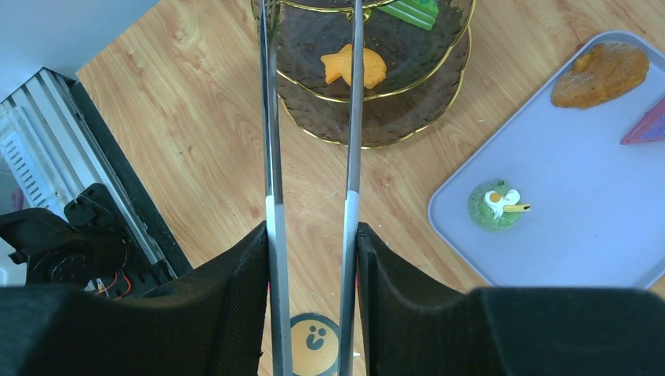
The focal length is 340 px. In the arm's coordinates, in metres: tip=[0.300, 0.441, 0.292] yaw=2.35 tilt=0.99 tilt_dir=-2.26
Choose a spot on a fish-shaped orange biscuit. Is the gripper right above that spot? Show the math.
Fish-shaped orange biscuit: pixel (338, 60)
Going straight down, the gripper lands at: (362, 227)
Gap right in the picture ≈ -0.009 m
Gap up in the picture ≈ 0.151 m
Picture right, in the arm's axes = (cos(yaw), sin(yaw)) = (cos(2.35), sin(2.35)) = (-0.703, 0.711)
Picture up, in the arm's axes = (-sin(yaw), cos(yaw)) = (-0.711, -0.703)
Move = gap right * picture right + gap up * picture up = -0.009 * (-0.703, 0.711) + 0.151 * (-0.711, -0.703) = (-0.101, -0.113) m
Goal = tip + move = (0.300, 0.441) + (-0.101, -0.113) = (0.199, 0.328) m
Distance to move = sqrt((-0.101)^2 + (-0.113)^2) = 0.152 m
Lined up (within 0.02 m)? 0.152 >= 0.02, so no
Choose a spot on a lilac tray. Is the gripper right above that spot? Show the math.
Lilac tray: pixel (587, 239)
Going straight down, the gripper lands at: (362, 227)
Gap right in the picture ≈ 0.250 m
Gap up in the picture ≈ -0.013 m
Picture right, in the arm's axes = (cos(yaw), sin(yaw)) = (cos(2.35), sin(2.35)) = (-0.703, 0.711)
Picture up, in the arm's axes = (-sin(yaw), cos(yaw)) = (-0.711, -0.703)
Move = gap right * picture right + gap up * picture up = 0.250 * (-0.703, 0.711) + (-0.013) * (-0.711, -0.703) = (-0.167, 0.187) m
Goal = tip + move = (0.300, 0.441) + (-0.167, 0.187) = (0.133, 0.628) m
Distance to move = sqrt((-0.167)^2 + 0.187^2) = 0.251 m
Lined up (within 0.02 m)? 0.251 >= 0.02, so no
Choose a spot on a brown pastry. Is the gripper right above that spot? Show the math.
Brown pastry: pixel (605, 74)
Going straight down, the gripper lands at: (362, 227)
Gap right in the picture ≈ 0.268 m
Gap up in the picture ≈ 0.165 m
Picture right, in the arm's axes = (cos(yaw), sin(yaw)) = (cos(2.35), sin(2.35)) = (-0.703, 0.711)
Picture up, in the arm's axes = (-sin(yaw), cos(yaw)) = (-0.711, -0.703)
Move = gap right * picture right + gap up * picture up = 0.268 * (-0.703, 0.711) + 0.165 * (-0.711, -0.703) = (-0.306, 0.075) m
Goal = tip + move = (0.300, 0.441) + (-0.306, 0.075) = (-0.006, 0.516) m
Distance to move = sqrt((-0.306)^2 + 0.075^2) = 0.315 m
Lined up (within 0.02 m)? 0.315 >= 0.02, so no
